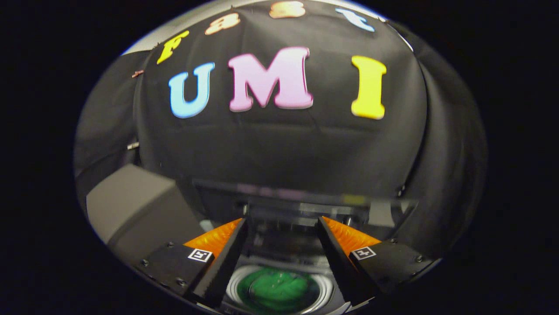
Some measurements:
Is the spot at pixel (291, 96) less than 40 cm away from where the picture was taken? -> No.
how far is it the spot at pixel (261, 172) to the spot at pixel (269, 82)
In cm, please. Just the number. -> 51.8
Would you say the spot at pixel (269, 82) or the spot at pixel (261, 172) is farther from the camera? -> spot at pixel (261, 172)
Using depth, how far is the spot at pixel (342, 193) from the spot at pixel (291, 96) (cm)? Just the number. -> 61.1
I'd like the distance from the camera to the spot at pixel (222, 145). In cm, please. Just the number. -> 73.0
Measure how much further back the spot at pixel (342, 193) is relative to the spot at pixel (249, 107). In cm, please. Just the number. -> 11.1
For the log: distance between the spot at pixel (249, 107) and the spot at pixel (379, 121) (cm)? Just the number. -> 62.0
